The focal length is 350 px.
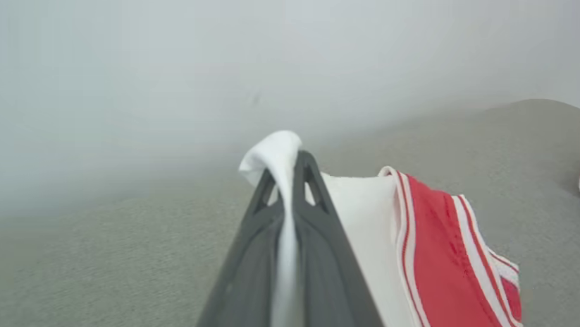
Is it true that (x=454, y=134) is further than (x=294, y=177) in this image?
Yes

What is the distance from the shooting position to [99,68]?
1.264 ft

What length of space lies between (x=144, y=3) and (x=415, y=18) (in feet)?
1.337

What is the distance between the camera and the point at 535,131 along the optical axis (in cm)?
50.5

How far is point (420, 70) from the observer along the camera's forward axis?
24.32 inches

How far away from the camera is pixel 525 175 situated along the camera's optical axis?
0.415 meters

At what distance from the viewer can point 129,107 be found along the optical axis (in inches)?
17.03

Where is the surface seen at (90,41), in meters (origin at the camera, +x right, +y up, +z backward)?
(-0.222, 0.135, -0.363)

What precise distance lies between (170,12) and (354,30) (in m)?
0.267

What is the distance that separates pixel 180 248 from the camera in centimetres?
30.0

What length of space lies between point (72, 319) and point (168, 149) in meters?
0.283

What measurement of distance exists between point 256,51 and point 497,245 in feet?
1.160

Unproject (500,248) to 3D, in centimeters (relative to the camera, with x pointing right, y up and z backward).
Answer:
(19.2, -7.8, -32.6)

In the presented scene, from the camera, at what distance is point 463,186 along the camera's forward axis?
0.390m

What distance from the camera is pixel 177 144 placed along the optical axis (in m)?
0.500

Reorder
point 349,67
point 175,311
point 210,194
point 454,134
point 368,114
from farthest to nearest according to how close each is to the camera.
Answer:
1. point 368,114
2. point 349,67
3. point 454,134
4. point 210,194
5. point 175,311

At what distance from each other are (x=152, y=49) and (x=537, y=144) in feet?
1.720

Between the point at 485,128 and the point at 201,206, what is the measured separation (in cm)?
41.3

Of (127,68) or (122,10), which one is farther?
(127,68)

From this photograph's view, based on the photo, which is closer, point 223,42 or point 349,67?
point 223,42

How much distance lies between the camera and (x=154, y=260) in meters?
0.289

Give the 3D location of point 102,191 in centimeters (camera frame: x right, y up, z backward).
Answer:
(-27.1, -4.1, -49.6)

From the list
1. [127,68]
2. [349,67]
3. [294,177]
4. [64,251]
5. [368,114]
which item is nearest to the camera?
[294,177]
